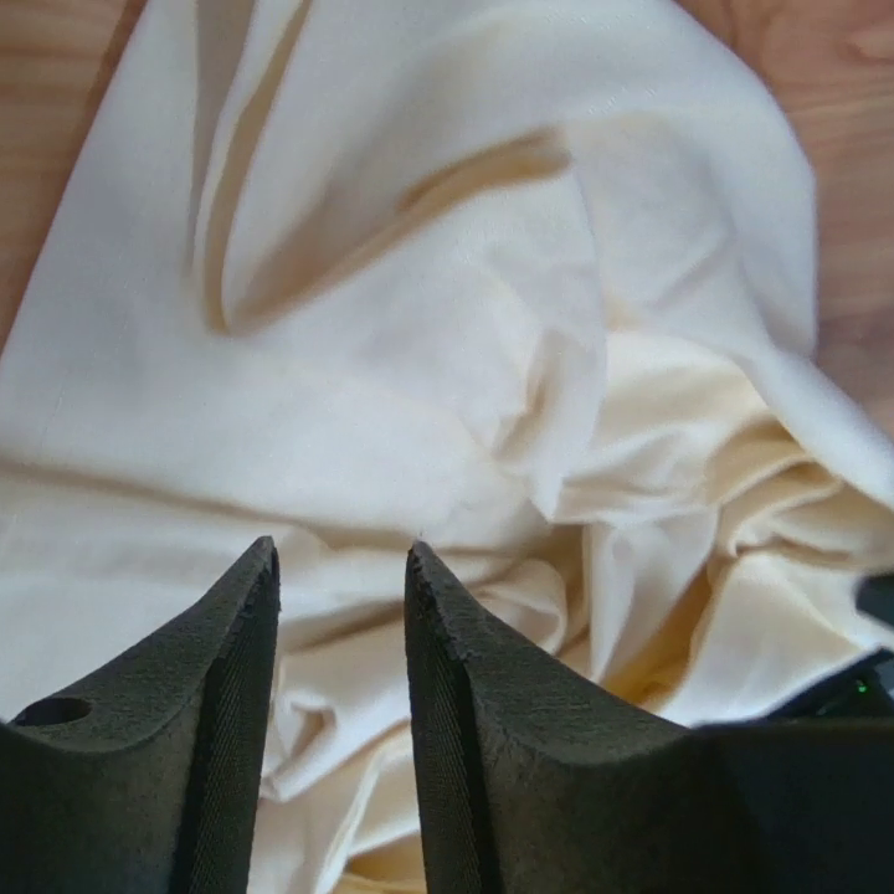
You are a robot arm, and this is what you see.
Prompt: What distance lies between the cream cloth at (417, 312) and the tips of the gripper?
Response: Approximately 6.9 cm.

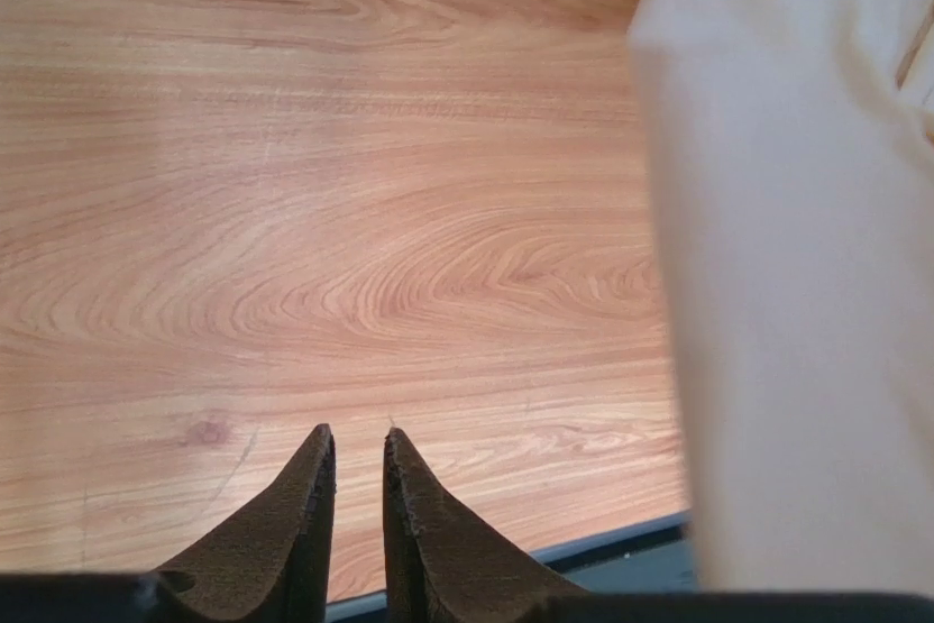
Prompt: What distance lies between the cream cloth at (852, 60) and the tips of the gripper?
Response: Approximately 24.9 cm.

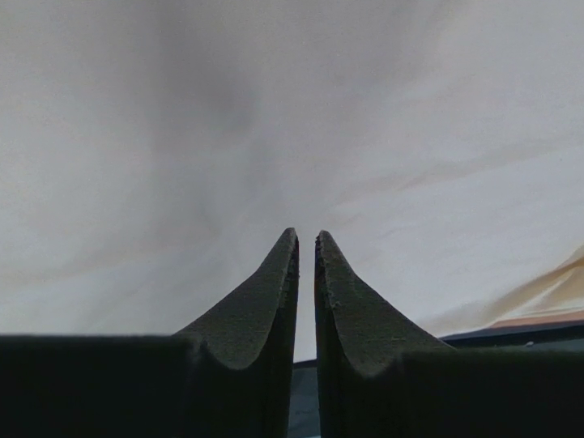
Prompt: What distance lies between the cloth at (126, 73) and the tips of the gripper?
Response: Approximately 7.2 cm.

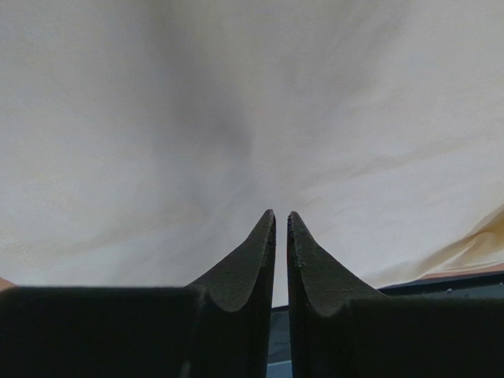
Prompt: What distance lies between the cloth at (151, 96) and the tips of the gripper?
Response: Approximately 6.9 cm.

